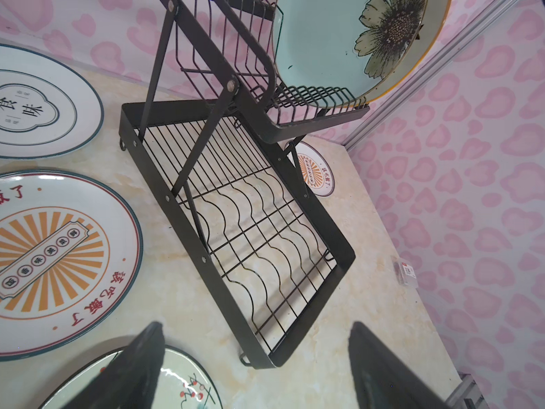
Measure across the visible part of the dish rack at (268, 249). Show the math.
Real size ~ 31.7 cm
Edges: (165, 214), (364, 101)
Apparent size = sqrt((364 - 165)**2 + (214 - 101)**2) = 229 px
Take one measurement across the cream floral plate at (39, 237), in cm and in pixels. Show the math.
Real size ~ 19.7 cm
Edges: (39, 170), (39, 353)
Apparent size = 353 - 170 = 183 px
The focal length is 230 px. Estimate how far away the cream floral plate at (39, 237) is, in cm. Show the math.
Distance = focal length * real size / apparent size = 230 * 19.7 / 183 = 24.8 cm
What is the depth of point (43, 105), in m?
0.346
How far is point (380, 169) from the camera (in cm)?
81.0
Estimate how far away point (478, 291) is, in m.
0.592
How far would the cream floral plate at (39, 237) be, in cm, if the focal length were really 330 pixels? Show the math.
Distance = focal length * real size / apparent size = 330 * 19.7 / 183 = 35.5 cm
